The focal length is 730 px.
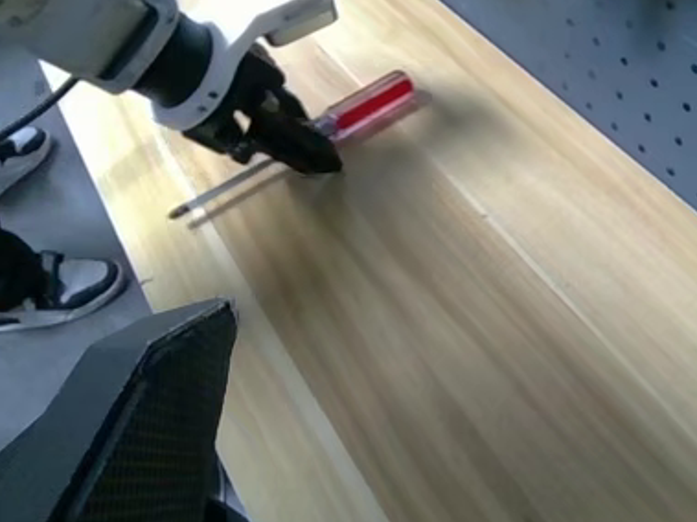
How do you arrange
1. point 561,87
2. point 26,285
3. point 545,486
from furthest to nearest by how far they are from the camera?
point 26,285
point 561,87
point 545,486

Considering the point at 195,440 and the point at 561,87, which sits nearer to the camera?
the point at 195,440

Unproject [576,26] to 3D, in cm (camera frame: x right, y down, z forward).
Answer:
(14.6, -15.1, 44.9)

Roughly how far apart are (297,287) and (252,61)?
0.425 ft

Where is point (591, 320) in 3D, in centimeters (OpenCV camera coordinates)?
(12.5, 3.1, 36.0)

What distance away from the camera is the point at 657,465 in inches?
12.17

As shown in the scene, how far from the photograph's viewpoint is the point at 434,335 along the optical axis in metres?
0.38

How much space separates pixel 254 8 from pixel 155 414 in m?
0.35

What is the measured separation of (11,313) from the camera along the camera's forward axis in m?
1.29

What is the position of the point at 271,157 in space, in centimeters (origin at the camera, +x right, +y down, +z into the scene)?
(-4.8, -6.6, 46.1)

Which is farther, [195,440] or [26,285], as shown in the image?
[26,285]

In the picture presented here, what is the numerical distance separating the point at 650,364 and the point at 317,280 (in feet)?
0.61

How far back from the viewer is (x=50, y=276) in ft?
4.26

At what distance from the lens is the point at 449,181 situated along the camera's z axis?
1.442 feet

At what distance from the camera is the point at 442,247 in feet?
1.34

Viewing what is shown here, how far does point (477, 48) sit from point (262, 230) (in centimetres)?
20.7

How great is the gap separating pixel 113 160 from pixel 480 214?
10.45 inches

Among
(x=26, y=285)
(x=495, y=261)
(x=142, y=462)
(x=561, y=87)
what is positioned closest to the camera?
(x=142, y=462)

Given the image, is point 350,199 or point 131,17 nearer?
point 131,17

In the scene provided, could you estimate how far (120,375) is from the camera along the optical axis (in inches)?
2.97

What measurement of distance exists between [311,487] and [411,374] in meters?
0.07

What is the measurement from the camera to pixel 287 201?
460mm

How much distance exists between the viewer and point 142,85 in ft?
1.29
